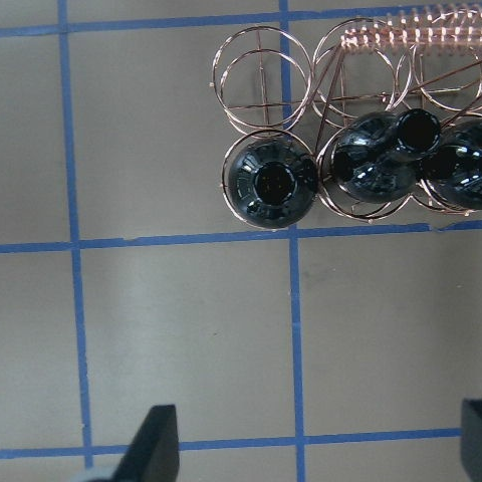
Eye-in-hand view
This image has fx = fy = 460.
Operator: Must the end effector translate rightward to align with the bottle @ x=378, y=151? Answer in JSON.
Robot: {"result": true}
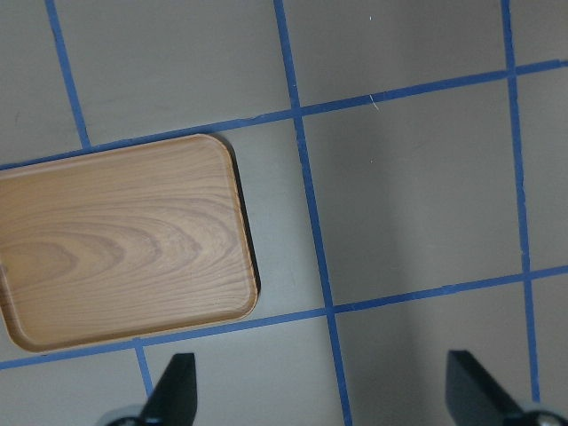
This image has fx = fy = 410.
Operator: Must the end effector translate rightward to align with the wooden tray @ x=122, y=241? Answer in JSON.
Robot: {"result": false}
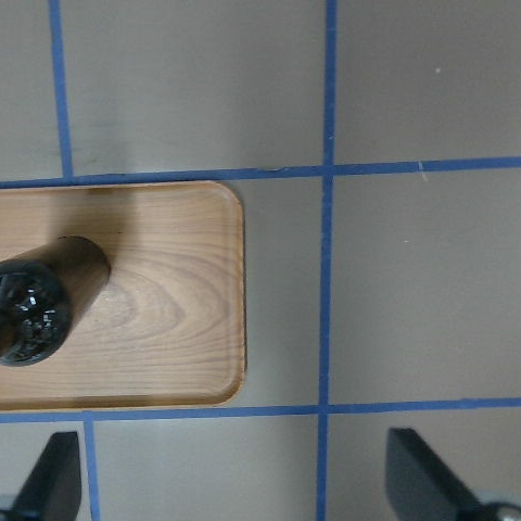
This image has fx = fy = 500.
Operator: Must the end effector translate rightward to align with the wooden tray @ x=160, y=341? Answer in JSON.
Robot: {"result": false}
